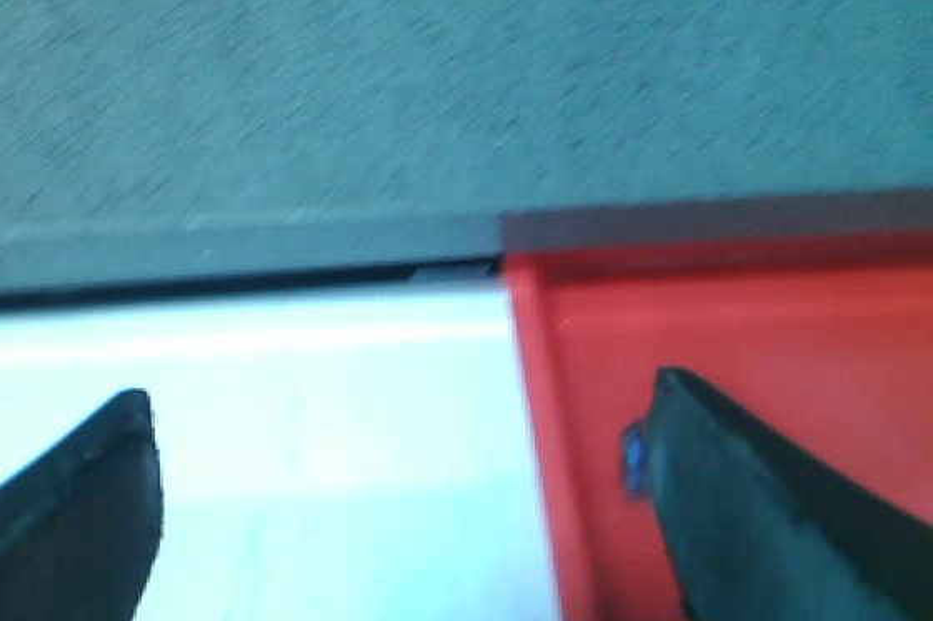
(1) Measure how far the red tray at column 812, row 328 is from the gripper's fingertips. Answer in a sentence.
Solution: The Euclidean distance from the gripper fingertips to the red tray at column 812, row 328 is 317 mm.
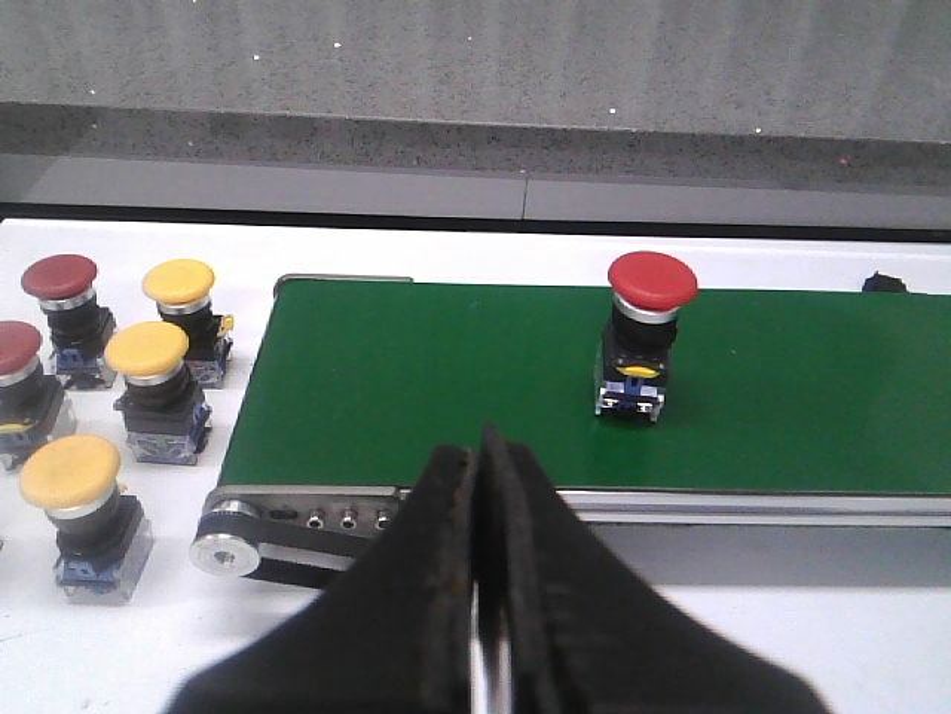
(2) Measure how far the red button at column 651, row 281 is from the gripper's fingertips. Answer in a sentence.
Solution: The Euclidean distance from the gripper fingertips to the red button at column 651, row 281 is 232 mm.
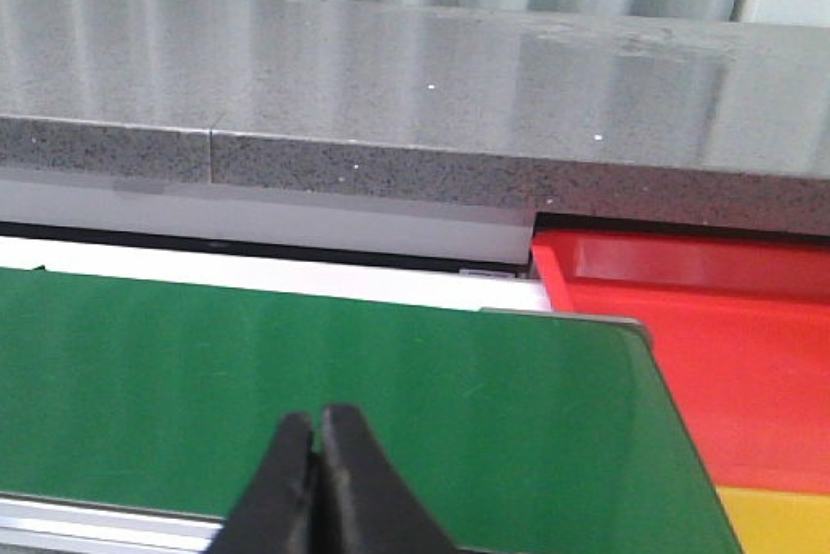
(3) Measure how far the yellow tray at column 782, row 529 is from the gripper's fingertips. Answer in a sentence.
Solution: The Euclidean distance from the gripper fingertips to the yellow tray at column 782, row 529 is 287 mm.
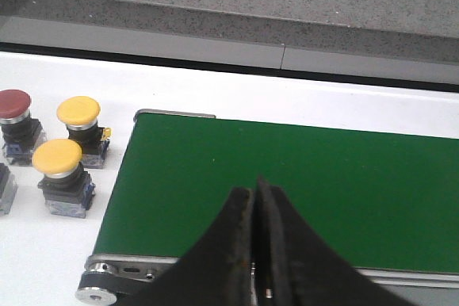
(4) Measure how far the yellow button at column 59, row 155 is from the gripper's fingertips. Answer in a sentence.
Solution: The Euclidean distance from the gripper fingertips to the yellow button at column 59, row 155 is 272 mm.
